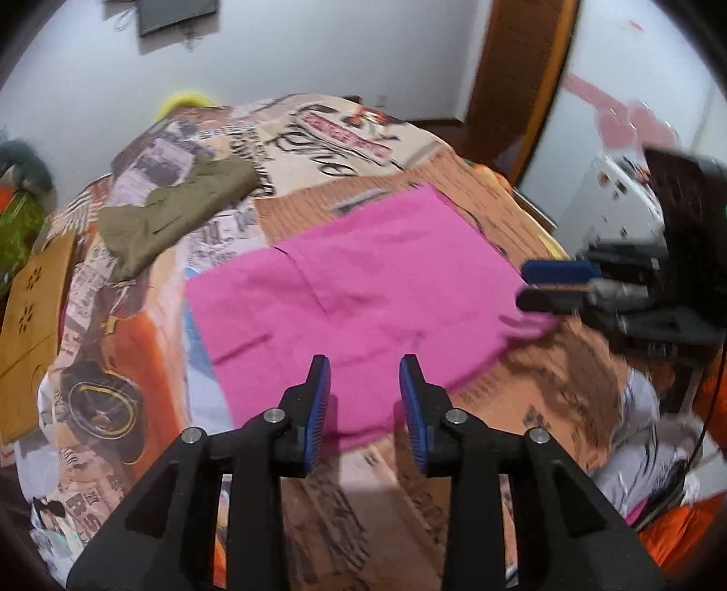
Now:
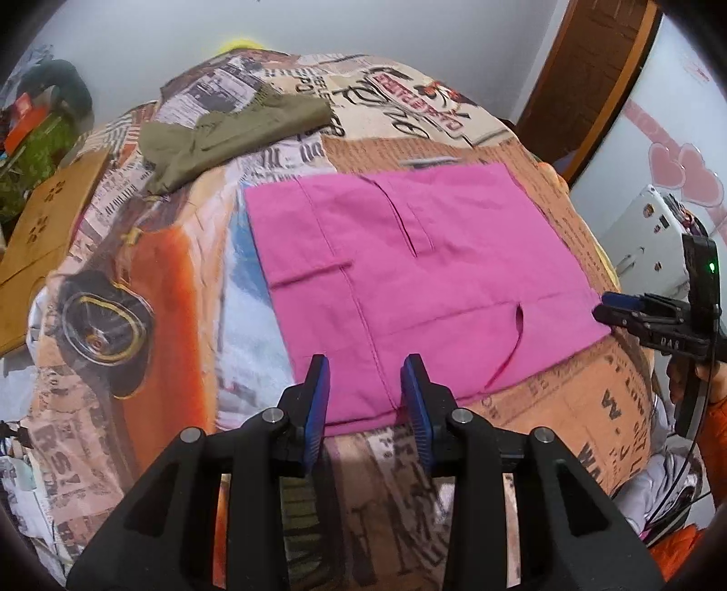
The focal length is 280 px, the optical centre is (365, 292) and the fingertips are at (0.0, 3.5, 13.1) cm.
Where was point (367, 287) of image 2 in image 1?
[285, 352]
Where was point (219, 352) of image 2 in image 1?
[190, 421]
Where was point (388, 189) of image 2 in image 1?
[298, 256]
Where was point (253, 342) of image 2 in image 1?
[210, 411]
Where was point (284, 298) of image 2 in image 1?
[225, 373]
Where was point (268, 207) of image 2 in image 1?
[204, 296]
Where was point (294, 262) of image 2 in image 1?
[227, 342]
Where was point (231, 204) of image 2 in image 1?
[181, 291]
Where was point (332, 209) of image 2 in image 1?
[252, 288]
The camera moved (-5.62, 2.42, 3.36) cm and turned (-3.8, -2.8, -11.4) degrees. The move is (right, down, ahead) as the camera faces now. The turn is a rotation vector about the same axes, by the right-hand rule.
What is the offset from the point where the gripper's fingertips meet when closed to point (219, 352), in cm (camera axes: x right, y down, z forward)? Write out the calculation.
Same point in image 1: (190, 421)
Lens distortion: too large to triangulate
Depth ≈ 14.5 cm
Right of the camera ≈ -8.5 cm
Down from the camera ≈ 3.5 cm
Offset = (right, down, depth) - fingertips = (-8.5, 3.5, 14.5) - (0.0, 3.5, 13.1) = (-8.5, 0.0, 1.4) cm
Between the fingers? no
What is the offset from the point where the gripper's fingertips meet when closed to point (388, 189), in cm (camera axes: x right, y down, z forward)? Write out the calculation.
Same point in image 1: (298, 256)
Lens distortion: small
Corrected for the turn = (298, 256) rotated by (3.8, 2.8, 11.4) degrees = (322, 226)
Disparity in x = 322 - 388 = -66 px
Pixels from centre = 322 - 365 = -43 px
Depth = (focal length · move right - pixels from centre · move ahead) / disparity = (280 · (-5.62) - (-43) · 3.36) / (-66) = (-1573.6 - (-144.48)) / (-66) = -1429.12 / (-66) = 21.7 cm
Right of the camera ≈ 1.9 cm
Down from the camera ≈ -8.4 cm
Offset = (right, down, depth) - fingertips = (1.9, -8.4, 21.7) - (0.0, 3.5, 13.1) = (1.9, -11.9, 8.6) cm
Between the fingers? no
